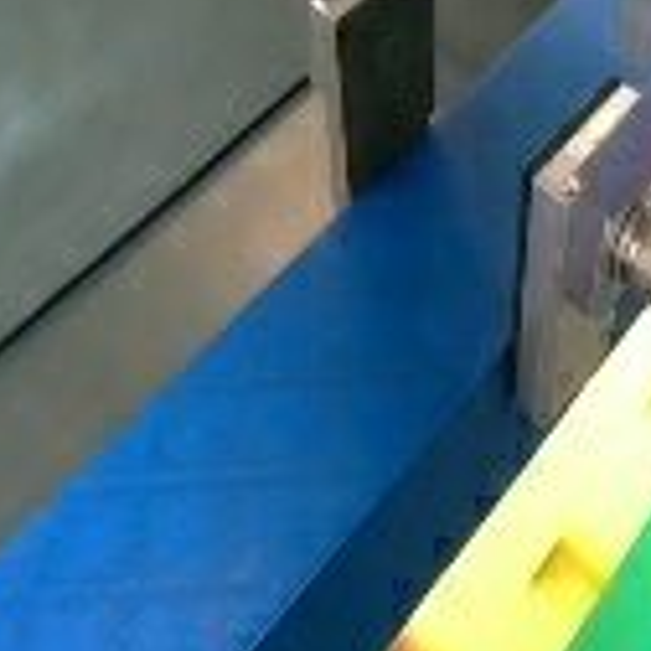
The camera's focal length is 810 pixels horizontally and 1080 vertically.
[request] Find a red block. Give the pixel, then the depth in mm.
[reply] No red block in view.
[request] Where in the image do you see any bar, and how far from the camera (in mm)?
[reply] (x=266, y=545), 127 mm
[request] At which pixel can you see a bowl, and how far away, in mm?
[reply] No bowl in view.
